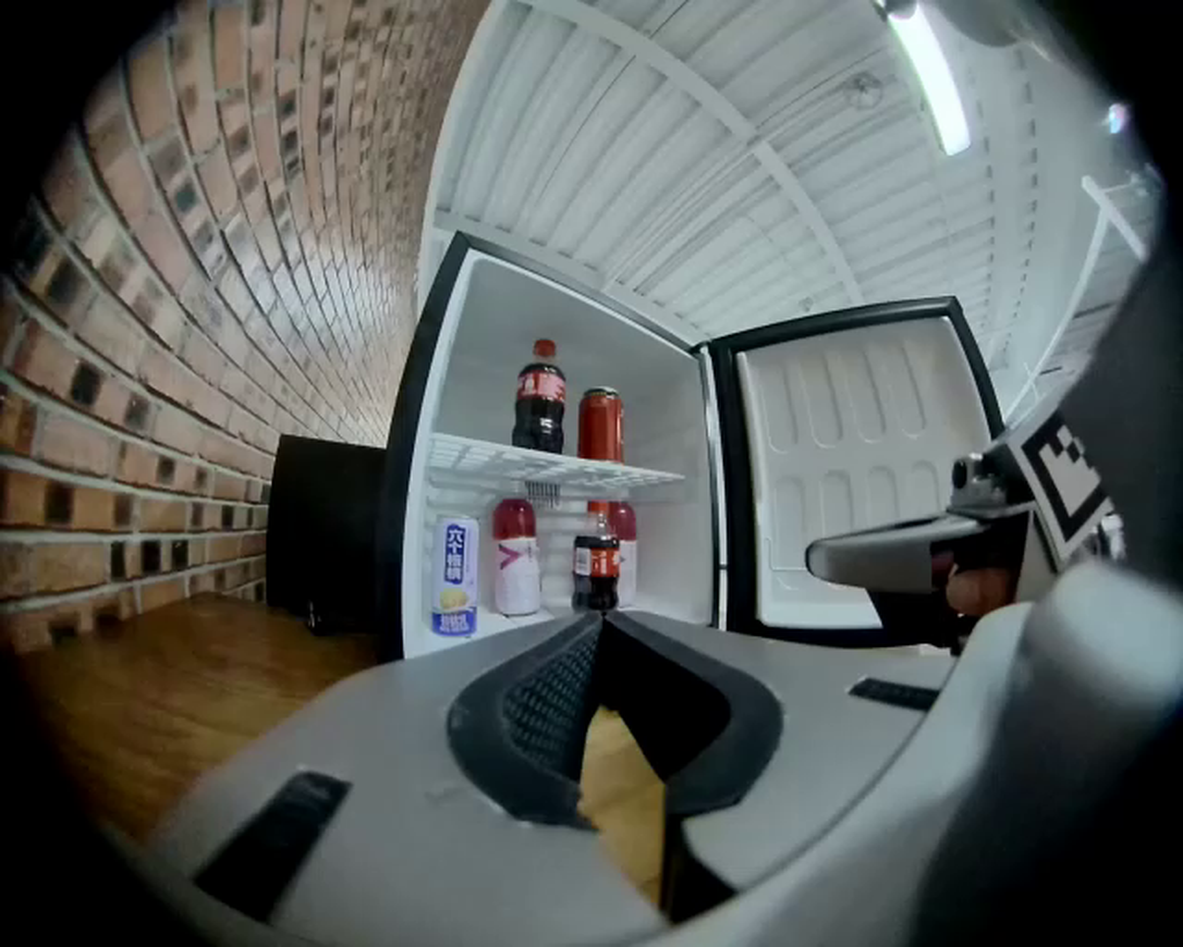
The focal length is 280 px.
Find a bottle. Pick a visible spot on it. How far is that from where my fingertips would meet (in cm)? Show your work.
Where the fingertips would meet: at (614, 599), depth ≈ 11.0 cm
Bottle: at (540, 402), depth ≈ 31.9 cm
Ahead = object depth - fingertip depth = 31.9 - 11.0 = 20.9 cm
Right of the fingertips ≈ -7.2 cm
Down from the fingertips ≈ -13.4 cm
Distance = √(ahead² + right² + down²) = √(20.9² + (-7.2)² + (-13.4)²) = 25.8 cm
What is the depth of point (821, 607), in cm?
26.8
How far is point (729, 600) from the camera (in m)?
0.343
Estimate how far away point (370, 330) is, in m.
0.955
